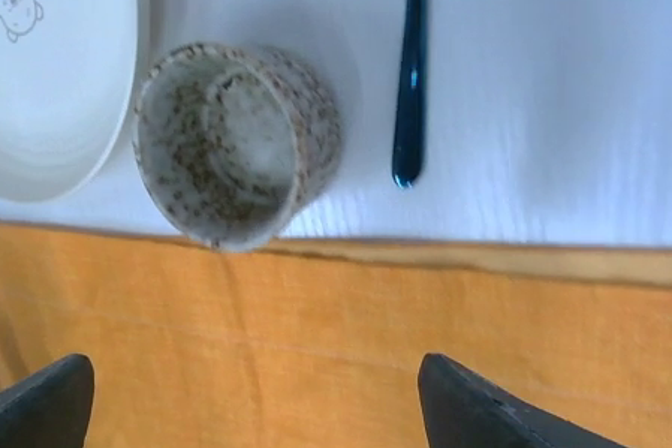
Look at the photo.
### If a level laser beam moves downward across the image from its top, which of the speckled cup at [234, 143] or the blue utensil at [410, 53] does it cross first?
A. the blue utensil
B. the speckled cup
A. the blue utensil

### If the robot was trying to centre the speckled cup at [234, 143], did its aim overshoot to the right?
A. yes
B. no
A. yes

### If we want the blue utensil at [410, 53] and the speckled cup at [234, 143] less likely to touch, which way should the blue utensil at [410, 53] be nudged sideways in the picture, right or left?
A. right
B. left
A. right

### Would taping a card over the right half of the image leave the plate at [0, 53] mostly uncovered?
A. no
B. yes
B. yes

